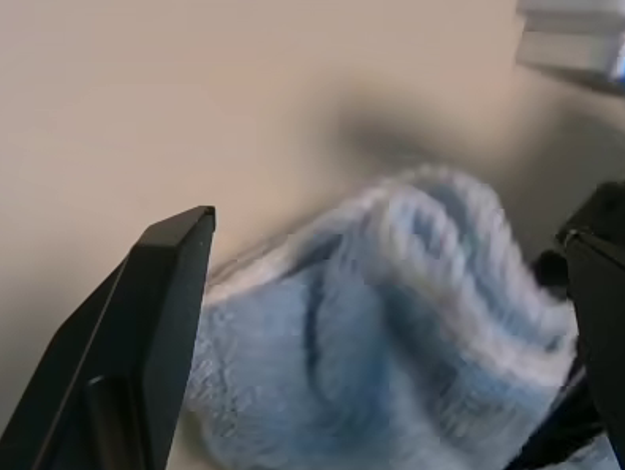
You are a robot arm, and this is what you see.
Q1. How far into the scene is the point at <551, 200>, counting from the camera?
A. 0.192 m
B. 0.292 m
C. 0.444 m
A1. B

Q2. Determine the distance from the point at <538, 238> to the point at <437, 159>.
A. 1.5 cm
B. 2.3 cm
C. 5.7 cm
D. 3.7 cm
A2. C

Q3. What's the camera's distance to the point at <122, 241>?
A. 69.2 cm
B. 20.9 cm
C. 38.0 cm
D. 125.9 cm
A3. B

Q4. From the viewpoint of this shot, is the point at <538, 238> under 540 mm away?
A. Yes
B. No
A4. A

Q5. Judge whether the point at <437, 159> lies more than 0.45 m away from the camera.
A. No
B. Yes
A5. A

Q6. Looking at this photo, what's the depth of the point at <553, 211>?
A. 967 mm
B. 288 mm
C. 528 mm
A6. B

